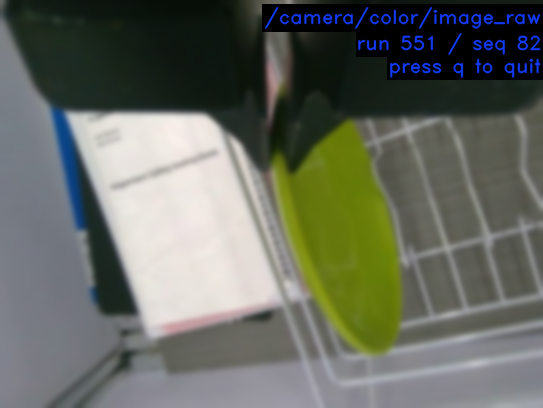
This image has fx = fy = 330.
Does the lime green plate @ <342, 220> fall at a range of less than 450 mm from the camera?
Yes
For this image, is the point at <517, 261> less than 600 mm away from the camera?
Yes
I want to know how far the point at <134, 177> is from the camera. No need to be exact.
Roughly 356 mm.
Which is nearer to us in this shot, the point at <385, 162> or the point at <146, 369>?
The point at <385, 162> is closest.
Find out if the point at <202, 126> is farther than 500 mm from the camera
No
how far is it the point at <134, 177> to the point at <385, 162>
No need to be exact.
roughly 258 mm
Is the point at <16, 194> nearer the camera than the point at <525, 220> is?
No
